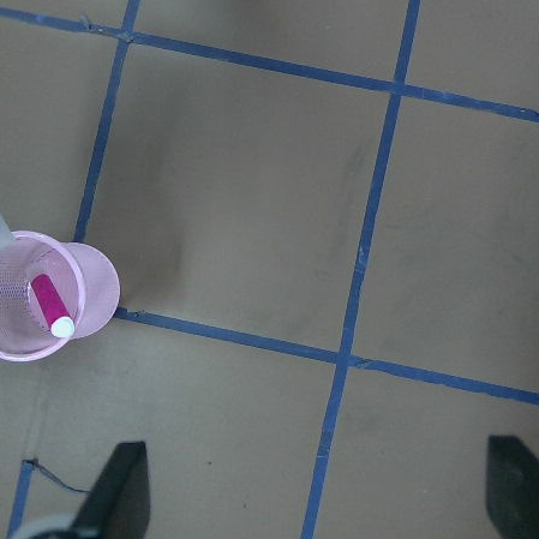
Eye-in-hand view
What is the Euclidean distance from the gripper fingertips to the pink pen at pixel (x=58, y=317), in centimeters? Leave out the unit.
26.5
